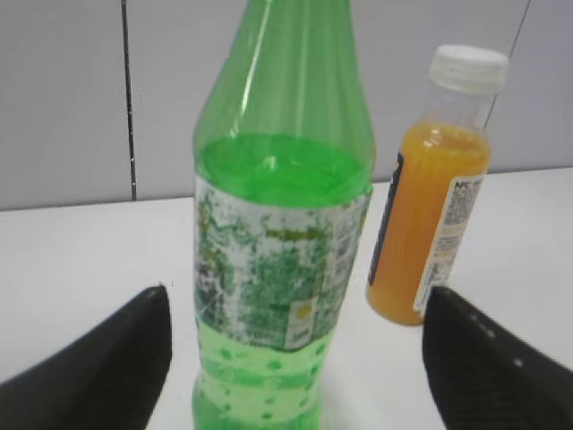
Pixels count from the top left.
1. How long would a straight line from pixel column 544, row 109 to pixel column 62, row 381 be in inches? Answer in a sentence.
It comes to 26.5 inches.
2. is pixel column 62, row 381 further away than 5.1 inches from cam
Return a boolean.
False
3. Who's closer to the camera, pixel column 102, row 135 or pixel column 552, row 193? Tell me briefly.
Pixel column 102, row 135, by the look of it.
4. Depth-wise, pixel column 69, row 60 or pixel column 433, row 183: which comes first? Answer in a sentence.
The nearer one is pixel column 433, row 183.
